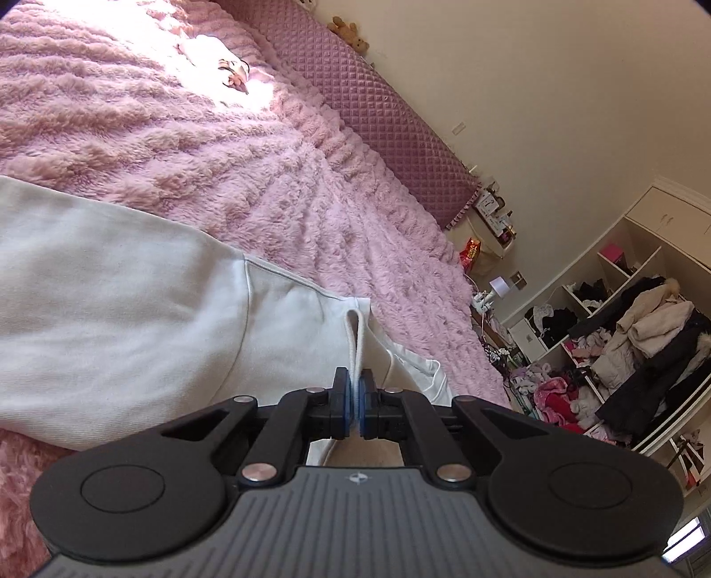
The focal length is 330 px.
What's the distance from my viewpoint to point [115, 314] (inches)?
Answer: 6.2 in
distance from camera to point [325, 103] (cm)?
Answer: 150.5 cm
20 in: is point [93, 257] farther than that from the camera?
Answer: no
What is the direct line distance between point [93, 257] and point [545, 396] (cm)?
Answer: 246.3 cm
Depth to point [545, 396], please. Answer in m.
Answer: 1.982 m
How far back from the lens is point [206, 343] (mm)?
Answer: 194 mm
